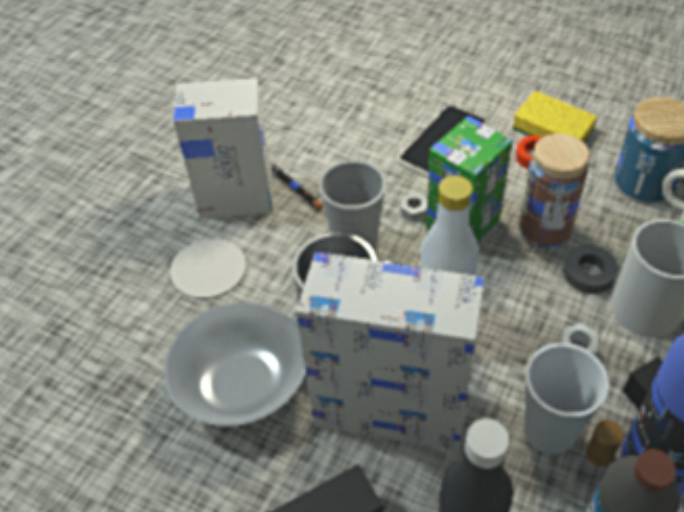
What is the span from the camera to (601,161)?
1059mm

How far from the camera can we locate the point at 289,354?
2.858ft

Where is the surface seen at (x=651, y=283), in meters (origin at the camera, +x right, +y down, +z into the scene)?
(0.329, 0.030, 0.811)

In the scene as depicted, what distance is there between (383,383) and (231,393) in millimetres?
202

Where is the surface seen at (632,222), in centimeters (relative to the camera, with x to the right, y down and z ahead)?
(37.7, -4.2, 98.8)

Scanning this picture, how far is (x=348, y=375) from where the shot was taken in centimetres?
73.7

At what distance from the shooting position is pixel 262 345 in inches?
35.10

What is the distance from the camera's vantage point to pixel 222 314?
886 mm

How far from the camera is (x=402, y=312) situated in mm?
667

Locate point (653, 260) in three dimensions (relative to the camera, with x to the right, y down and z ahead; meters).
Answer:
(0.365, 0.006, 0.892)

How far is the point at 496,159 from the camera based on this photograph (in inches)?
34.85

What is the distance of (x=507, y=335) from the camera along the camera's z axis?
892mm

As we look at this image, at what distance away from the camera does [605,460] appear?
0.775 meters
